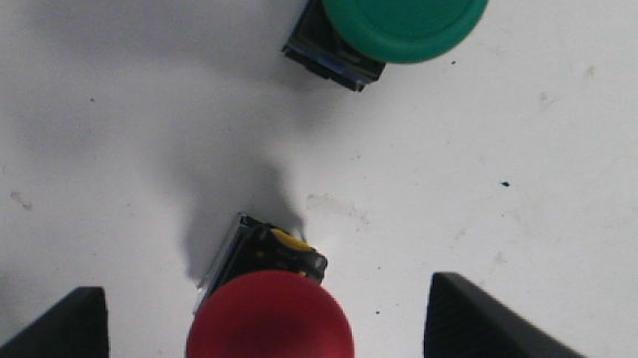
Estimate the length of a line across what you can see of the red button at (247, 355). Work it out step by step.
Actual span ~ 3.9 cm
Edges: (186, 355), (353, 355)
Span in pixels = 353 - 186 = 167 px
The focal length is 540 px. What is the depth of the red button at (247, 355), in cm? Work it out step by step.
Depth = focal length * actual span / span in pixels = 540 * 3.9 / 167 = 12.6 cm
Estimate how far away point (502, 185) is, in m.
0.206
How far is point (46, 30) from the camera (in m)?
0.187
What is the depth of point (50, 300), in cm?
19.5
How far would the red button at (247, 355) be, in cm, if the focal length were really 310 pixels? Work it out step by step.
Depth = focal length * actual span / span in pixels = 310 * 3.9 / 167 = 7.2 cm
